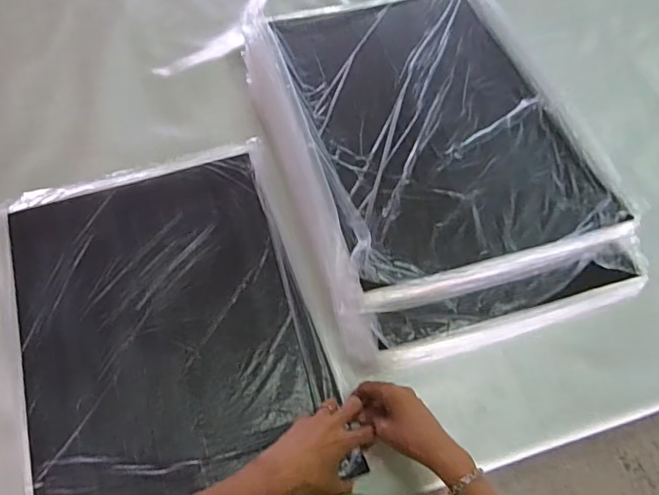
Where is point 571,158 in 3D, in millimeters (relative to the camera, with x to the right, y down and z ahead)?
(345, -128, 732)

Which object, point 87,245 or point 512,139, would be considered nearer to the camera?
point 87,245

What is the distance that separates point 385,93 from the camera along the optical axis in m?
0.775

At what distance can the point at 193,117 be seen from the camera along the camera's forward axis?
32.48 inches

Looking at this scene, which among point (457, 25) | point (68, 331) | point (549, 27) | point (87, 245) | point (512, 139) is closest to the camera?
point (68, 331)

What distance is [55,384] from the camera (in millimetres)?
581

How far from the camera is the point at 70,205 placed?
707 mm

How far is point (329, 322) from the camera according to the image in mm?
662

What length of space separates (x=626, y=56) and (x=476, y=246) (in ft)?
1.970

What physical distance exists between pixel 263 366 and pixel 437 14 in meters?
0.680

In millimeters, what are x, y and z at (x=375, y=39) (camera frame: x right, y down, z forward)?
(75, -352, 830)

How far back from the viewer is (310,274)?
688 mm

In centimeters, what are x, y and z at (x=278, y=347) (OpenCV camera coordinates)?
(-7.0, 13.7, 64.1)

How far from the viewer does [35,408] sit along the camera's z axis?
1.871 feet

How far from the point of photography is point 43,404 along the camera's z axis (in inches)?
22.48

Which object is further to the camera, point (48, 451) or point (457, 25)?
point (457, 25)

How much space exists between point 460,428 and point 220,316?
0.352 m

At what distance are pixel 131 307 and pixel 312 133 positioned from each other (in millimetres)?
362

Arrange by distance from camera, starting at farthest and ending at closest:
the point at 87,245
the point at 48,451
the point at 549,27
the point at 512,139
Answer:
1. the point at 549,27
2. the point at 512,139
3. the point at 87,245
4. the point at 48,451

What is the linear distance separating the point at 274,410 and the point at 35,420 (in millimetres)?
304

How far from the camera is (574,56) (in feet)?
3.106

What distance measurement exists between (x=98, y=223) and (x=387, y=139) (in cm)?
45.6

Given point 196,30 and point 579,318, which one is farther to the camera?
point 196,30
